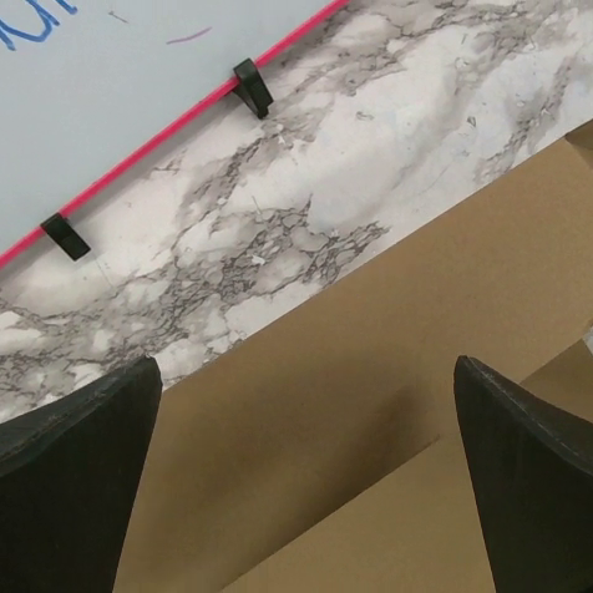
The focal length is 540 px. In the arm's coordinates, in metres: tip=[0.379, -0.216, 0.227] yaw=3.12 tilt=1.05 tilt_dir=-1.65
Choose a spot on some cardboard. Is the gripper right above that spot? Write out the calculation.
Cardboard: pixel (313, 411)
Spot straight below the gripper: (301, 372)
Offset right in the image: about 0.004 m
Offset up in the image: about -0.013 m
Image right, in the arm's axes = (cos(yaw), sin(yaw)) = (cos(3.12), sin(3.12)) = (-1.000, 0.022)
Image up, in the arm's axes = (-sin(yaw), cos(yaw)) = (-0.022, -1.000)
Move = offset right * image right + offset up * image up = 0.004 * (-1.000, 0.022) + (-0.013) * (-0.022, -1.000) = (-0.004, 0.013) m
Target = tip + move = (0.379, -0.216) + (-0.004, 0.013) = (0.375, -0.203) m
Distance to move = sqrt((-0.004)^2 + 0.013^2) = 0.014 m
Lined up (within 0.02 m)? 0.014 < 0.02, so yes
